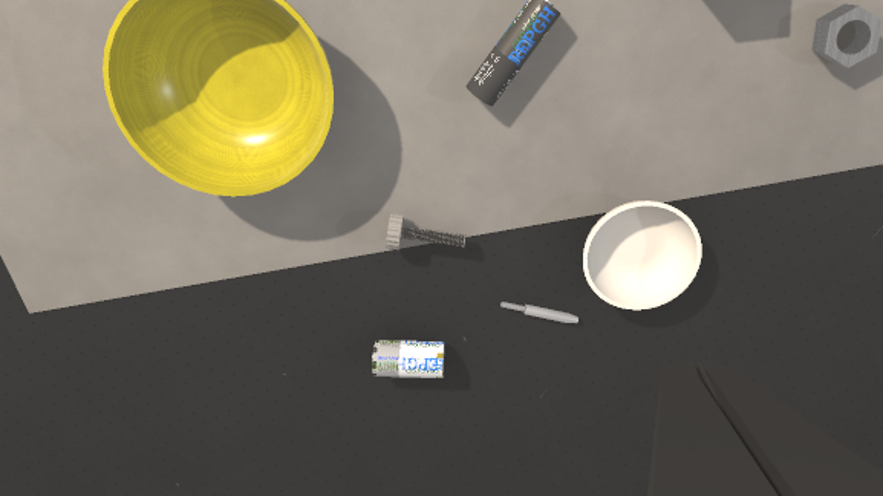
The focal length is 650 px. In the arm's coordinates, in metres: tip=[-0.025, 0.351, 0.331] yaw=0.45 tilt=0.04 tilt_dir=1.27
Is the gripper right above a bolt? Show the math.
Bolt: pixel (417, 234)
Going straight down, the gripper lands at: (547, 99)
Gap right in the picture ≈ -0.084 m
Gap up in the picture ≈ -0.091 m
Picture right, in the arm's axes = (cos(yaw), sin(yaw)) = (cos(0.45), sin(0.45)) = (0.900, 0.435)
Picture up, in the arm's axes = (-sin(yaw), cos(yaw)) = (-0.435, 0.900)
Move = gap right * picture right + gap up * picture up = -0.084 * (0.900, 0.435) + (-0.091) * (-0.435, 0.900) = (-0.036, -0.118) m
Target = tip + move = (-0.025, 0.351) + (-0.036, -0.118) = (-0.061, 0.233) m
Length of the move = sqrt((-0.036)^2 + (-0.118)^2) = 0.123 m
Lined up (within 0.02 m)? 0.123 >= 0.02, so no
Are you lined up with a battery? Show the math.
Battery: pixel (513, 49)
Going straight down, the gripper lands at: (547, 99)
Gap right in the picture ≈ -0.025 m
Gap up in the picture ≈ 0.033 m
Picture right, in the arm's axes = (cos(yaw), sin(yaw)) = (cos(0.45), sin(0.45)) = (0.900, 0.435)
Picture up, in the arm's axes = (-sin(yaw), cos(yaw)) = (-0.435, 0.900)
Move = gap right * picture right + gap up * picture up = -0.025 * (0.900, 0.435) + 0.033 * (-0.435, 0.900) = (-0.037, 0.019) m
Target = tip + move = (-0.025, 0.351) + (-0.037, 0.019) = (-0.062, 0.370) m
Length of the move = sqrt((-0.037)^2 + 0.019^2) = 0.042 m
Lined up (within 0.02 m)? 0.042 >= 0.02, so no
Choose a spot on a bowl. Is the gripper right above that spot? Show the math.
Bowl: pixel (641, 254)
Going straight down, the gripper lands at: (547, 99)
Gap right in the picture ≈ 0.073 m
Gap up in the picture ≈ -0.109 m
Picture right, in the arm's axes = (cos(yaw), sin(yaw)) = (cos(0.45), sin(0.45)) = (0.900, 0.435)
Picture up, in the arm's axes = (-sin(yaw), cos(yaw)) = (-0.435, 0.900)
Move = gap right * picture right + gap up * picture up = 0.073 * (0.900, 0.435) + (-0.109) * (-0.435, 0.900) = (0.113, -0.066) m
Target = tip + move = (-0.025, 0.351) + (0.113, -0.066) = (0.088, 0.285) m
Length of the move = sqrt(0.113^2 + (-0.066)^2) = 0.131 m
Lined up (within 0.02 m)? 0.131 >= 0.02, so no
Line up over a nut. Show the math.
Nut: pixel (860, 40)
Going straight down, the gripper lands at: (547, 99)
Gap right in the picture ≈ 0.192 m
Gap up in the picture ≈ 0.043 m
Picture right, in the arm's axes = (cos(yaw), sin(yaw)) = (cos(0.45), sin(0.45)) = (0.900, 0.435)
Picture up, in the arm's axes = (-sin(yaw), cos(yaw)) = (-0.435, 0.900)
Move = gap right * picture right + gap up * picture up = 0.192 * (0.900, 0.435) + 0.043 * (-0.435, 0.900) = (0.154, 0.122) m
Target = tip + move = (-0.025, 0.351) + (0.154, 0.122) = (0.129, 0.473) m
Length of the move = sqrt(0.154^2 + 0.122^2) = 0.196 m
Already lined up (within 0.02 m)? 0.196 >= 0.02, so no
